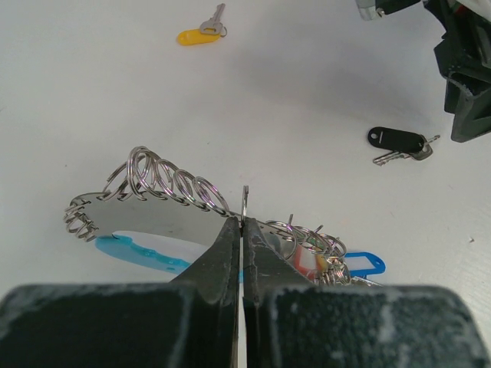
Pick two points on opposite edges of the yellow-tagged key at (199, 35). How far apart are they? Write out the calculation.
True span ≈ 3.9 cm
Endpoints: (177, 39), (212, 34)
Apparent span = sqrt((212 - 177)^2 + (39 - 34)^2) = 35 px
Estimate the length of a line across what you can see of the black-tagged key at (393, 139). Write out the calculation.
True span ≈ 4.8 cm
Endpoints: (367, 135), (423, 145)
Apparent span = sqrt((423 - 367)^2 + (145 - 135)^2) = 57 px
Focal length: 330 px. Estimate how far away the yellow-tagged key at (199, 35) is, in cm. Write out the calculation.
Distance = focal length * true span / apparent span = 330 * 3.9 / 35 = 36.8 cm
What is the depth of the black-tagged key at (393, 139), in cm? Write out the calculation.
Distance = focal length * true span / apparent span = 330 * 4.8 / 57 = 27.8 cm
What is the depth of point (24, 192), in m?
0.308
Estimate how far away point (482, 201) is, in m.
0.273
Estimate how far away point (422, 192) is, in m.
0.279
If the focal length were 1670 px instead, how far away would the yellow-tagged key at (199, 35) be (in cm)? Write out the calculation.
Distance = focal length * true span / apparent span = 1670 * 3.9 / 35 = 186.1 cm
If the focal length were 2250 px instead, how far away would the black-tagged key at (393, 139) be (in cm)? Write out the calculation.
Distance = focal length * true span / apparent span = 2250 * 4.8 / 57 = 189.5 cm
